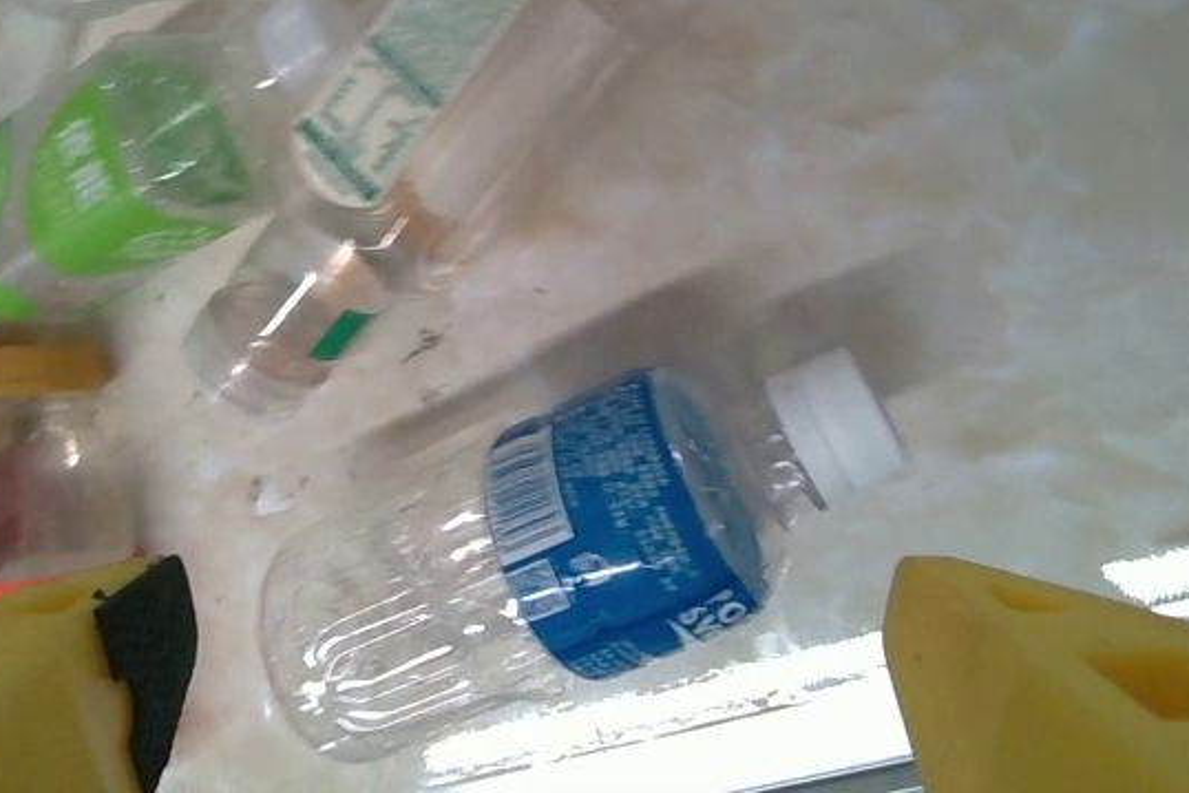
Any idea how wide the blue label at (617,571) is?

53mm.

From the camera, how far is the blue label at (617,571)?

182mm.

